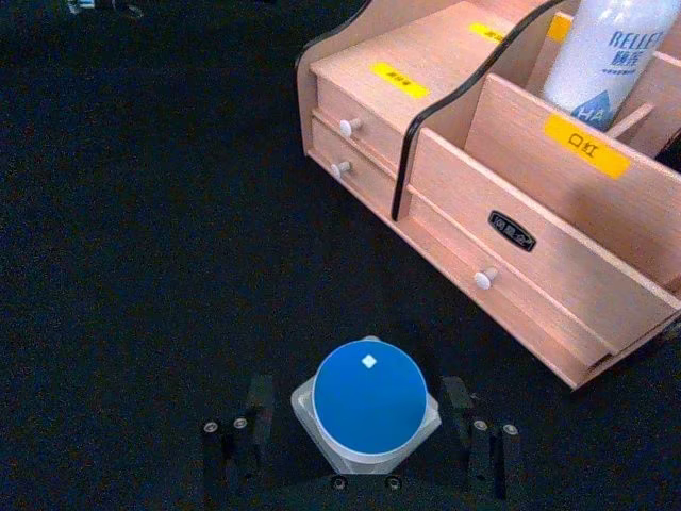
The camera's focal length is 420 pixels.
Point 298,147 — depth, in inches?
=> 14.8
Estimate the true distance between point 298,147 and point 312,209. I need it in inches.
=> 3.0
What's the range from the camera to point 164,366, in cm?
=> 25.8
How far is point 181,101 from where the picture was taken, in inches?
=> 16.4
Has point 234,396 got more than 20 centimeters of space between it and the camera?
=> Yep.
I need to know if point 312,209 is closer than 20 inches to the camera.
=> Yep.
